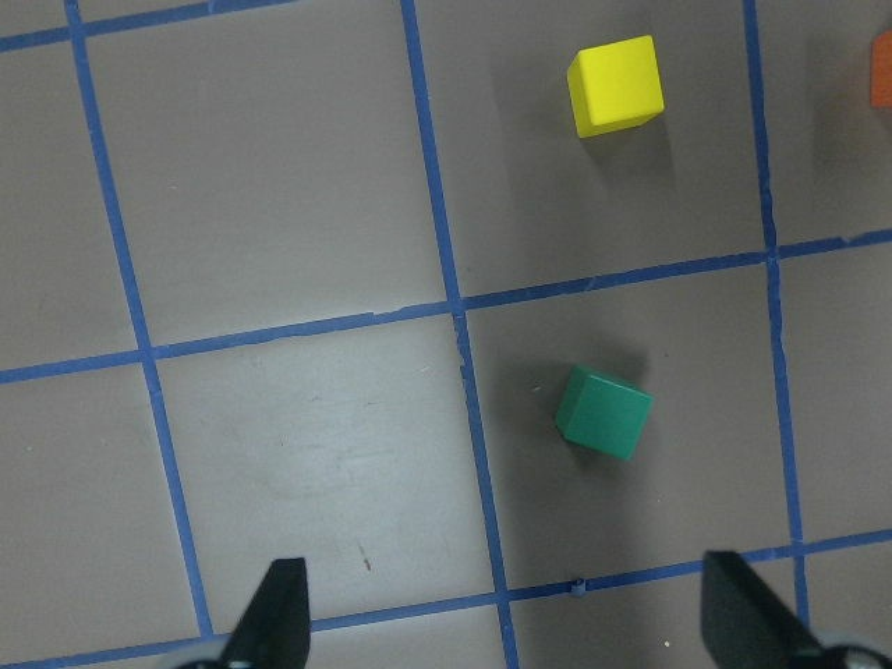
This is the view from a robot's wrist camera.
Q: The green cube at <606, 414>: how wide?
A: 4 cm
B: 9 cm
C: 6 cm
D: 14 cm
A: C
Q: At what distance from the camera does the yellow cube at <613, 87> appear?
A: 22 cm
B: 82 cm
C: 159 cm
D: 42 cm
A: D
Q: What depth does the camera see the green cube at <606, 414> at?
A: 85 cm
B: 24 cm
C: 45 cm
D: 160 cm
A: C
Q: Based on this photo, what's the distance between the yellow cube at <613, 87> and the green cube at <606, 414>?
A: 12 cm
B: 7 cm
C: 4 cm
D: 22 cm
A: D
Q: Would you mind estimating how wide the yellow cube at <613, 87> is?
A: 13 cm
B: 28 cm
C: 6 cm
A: C
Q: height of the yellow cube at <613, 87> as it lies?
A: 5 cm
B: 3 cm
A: A
